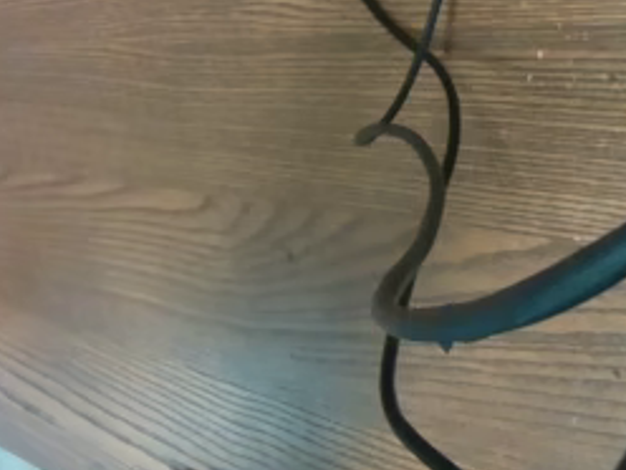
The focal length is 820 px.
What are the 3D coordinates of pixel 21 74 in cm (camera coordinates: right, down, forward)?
(-21.6, -12.0, 69.8)

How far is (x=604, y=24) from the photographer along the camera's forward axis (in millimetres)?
325

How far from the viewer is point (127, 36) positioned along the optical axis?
1.910ft

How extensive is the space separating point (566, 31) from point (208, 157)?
10.22 inches

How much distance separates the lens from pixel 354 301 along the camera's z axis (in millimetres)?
451

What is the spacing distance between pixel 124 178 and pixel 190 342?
12.4 cm

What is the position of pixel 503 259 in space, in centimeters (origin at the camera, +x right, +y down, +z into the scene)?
(8.9, 1.1, 37.4)

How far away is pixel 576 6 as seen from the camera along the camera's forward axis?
33.3cm

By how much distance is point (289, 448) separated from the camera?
509mm

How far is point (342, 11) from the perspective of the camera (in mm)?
434

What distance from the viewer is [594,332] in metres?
0.341

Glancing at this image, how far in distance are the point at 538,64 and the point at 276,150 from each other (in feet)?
0.592

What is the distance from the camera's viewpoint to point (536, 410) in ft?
1.207

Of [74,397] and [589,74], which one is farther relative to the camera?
[74,397]

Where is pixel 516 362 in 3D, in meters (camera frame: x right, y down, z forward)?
(0.096, 0.060, 0.374)

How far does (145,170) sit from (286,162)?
0.144m

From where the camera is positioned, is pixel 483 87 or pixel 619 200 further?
pixel 483 87

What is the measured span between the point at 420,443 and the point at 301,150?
173mm

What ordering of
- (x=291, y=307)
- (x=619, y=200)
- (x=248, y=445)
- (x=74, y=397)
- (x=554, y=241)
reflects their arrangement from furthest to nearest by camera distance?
(x=74, y=397), (x=248, y=445), (x=291, y=307), (x=554, y=241), (x=619, y=200)

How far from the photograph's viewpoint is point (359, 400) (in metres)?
0.457

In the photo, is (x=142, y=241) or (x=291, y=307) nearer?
(x=291, y=307)

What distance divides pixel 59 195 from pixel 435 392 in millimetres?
382

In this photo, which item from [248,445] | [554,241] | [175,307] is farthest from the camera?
[175,307]
